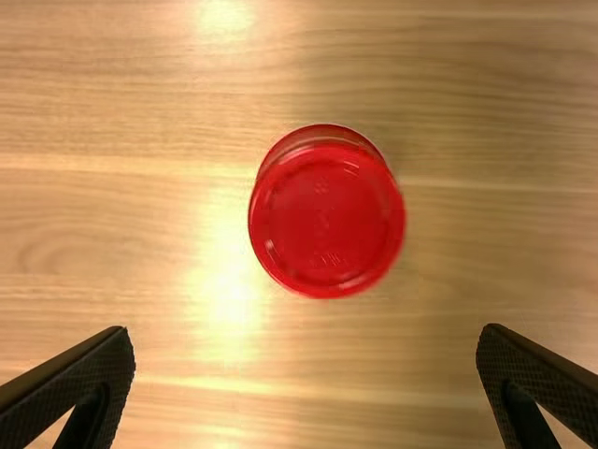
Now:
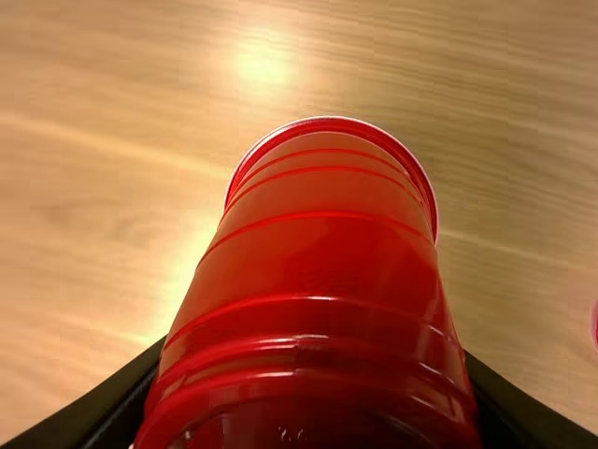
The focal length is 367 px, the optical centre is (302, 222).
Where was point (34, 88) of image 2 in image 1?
out of view
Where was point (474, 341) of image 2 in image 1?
[471, 304]
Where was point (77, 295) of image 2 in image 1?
[6, 335]
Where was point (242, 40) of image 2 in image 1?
out of view
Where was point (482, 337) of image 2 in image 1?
[481, 297]
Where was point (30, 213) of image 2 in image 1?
out of view
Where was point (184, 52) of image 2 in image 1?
[38, 18]
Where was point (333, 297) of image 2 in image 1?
moved
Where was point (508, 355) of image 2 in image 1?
[516, 313]
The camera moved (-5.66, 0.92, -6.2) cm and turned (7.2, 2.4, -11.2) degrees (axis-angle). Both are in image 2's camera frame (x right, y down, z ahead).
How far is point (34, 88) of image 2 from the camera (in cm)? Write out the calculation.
Same point in image 1: out of view, so can't triangulate
Depth ≈ 31.5 cm
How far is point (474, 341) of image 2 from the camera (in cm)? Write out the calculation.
Same point in image 1: (471, 304)
Lens distortion: small
Corrected for the turn = (471, 304) rotated by (-7.2, -2.4, 11.2) degrees = (435, 383)
Disparity in y = 383 - 341 = 42 px
Pixels from centre = 383 - 222 = 161 px
Depth = (focal length · move down - pixels from centre · move ahead) / disparity = (367 · 0.92 - 161 · (-6.2)) / 42 = (337.64 - (-998.2)) / 42 = 1335.84 / 42 = 31.8 cm
